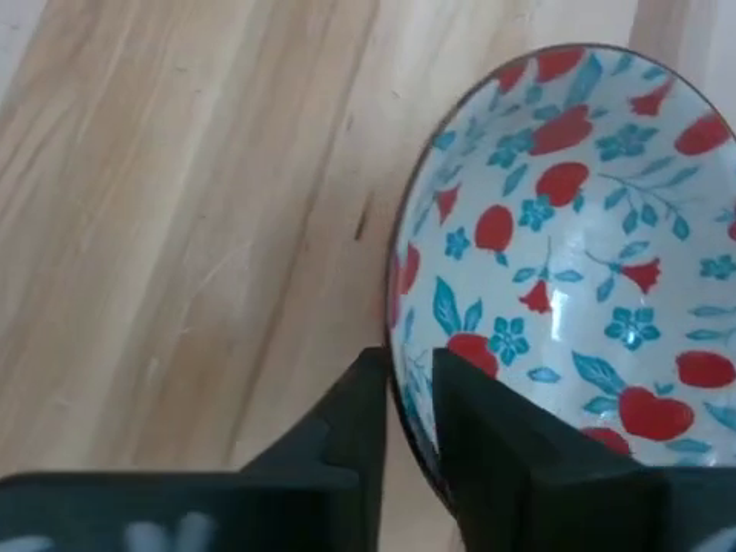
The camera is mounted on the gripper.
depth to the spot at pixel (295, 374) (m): 0.140
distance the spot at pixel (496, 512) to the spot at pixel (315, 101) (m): 0.118
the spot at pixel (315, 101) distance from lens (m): 0.144
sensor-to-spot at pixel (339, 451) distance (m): 0.062
